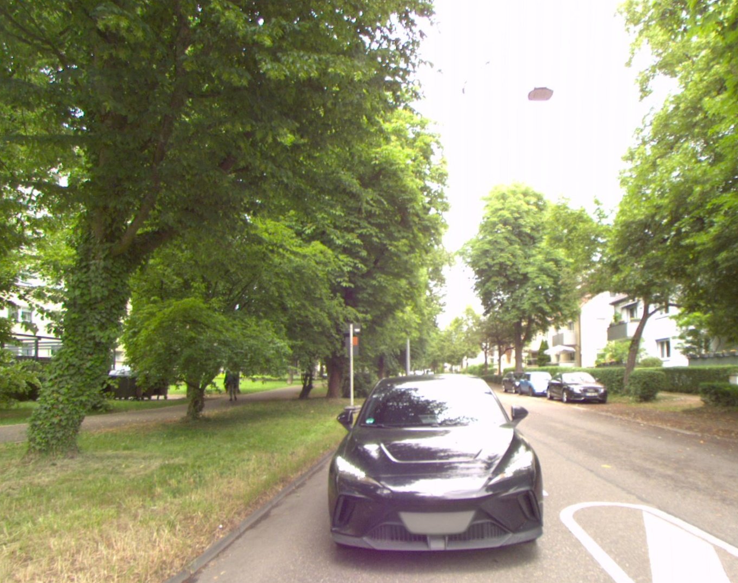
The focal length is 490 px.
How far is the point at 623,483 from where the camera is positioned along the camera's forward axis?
6.36 meters

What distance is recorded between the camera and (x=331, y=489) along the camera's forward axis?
3.76 m

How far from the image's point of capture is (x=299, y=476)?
7243 mm

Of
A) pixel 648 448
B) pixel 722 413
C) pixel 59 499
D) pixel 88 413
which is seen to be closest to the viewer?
pixel 59 499

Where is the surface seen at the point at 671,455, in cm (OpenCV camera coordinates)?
(557, 296, 814)

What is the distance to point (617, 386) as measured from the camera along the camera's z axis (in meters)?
21.3

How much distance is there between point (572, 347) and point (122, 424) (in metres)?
40.5

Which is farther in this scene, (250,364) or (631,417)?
(631,417)

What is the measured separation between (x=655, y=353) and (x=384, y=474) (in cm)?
3378

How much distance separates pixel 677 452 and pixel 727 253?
14.5 ft

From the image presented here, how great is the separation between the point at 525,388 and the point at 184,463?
23446mm

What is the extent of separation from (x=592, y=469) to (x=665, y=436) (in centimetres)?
475

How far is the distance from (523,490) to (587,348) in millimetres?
45196

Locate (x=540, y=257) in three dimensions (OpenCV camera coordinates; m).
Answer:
(12.27, -2.34, 34.51)

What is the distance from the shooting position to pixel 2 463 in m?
8.20

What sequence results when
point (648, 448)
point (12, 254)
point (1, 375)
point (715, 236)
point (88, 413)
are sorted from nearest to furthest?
point (88, 413) < point (12, 254) < point (648, 448) < point (715, 236) < point (1, 375)

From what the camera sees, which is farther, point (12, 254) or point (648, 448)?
point (648, 448)

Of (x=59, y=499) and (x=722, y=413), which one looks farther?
(x=722, y=413)

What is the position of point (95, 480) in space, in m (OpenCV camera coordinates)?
(-3.51, 2.48, 6.49)

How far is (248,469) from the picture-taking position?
732 centimetres

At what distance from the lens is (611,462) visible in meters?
7.69

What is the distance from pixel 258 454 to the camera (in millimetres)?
8487

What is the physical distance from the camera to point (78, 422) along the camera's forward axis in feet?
22.4
